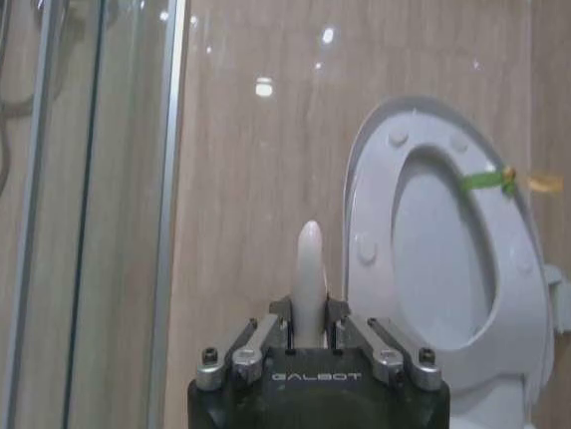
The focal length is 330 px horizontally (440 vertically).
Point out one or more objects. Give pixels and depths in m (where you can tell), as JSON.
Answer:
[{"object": "glass shower door", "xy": [84, 195]}, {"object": "toilet lid", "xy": [442, 255], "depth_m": 0.661}, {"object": "ring seat", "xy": [412, 180]}, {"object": "toilet brush", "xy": [310, 259]}, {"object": "tan wall", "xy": [263, 166], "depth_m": 0.916}]

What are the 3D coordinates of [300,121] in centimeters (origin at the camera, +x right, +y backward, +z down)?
(4.1, -93.9, -20.5)

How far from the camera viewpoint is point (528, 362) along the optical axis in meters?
0.539

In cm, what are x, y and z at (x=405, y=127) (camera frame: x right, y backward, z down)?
(25.6, -68.5, -14.2)

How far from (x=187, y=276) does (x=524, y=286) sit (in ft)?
2.463

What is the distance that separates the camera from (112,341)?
71.1 centimetres

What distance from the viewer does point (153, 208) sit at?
2.711ft

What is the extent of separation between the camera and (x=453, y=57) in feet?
3.209

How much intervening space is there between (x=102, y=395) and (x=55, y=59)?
1.658 feet

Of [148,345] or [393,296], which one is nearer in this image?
[393,296]

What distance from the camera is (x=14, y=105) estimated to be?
856 mm

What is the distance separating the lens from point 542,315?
1.811 ft

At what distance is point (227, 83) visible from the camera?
3.090ft

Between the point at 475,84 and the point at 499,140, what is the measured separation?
5.81 inches

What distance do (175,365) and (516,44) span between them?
1.236 meters

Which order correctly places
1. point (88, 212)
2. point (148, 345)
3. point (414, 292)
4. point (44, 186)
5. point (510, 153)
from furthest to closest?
point (510, 153) > point (148, 345) > point (414, 292) > point (88, 212) > point (44, 186)

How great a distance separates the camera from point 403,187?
2.198ft

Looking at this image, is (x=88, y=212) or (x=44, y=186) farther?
(x=88, y=212)
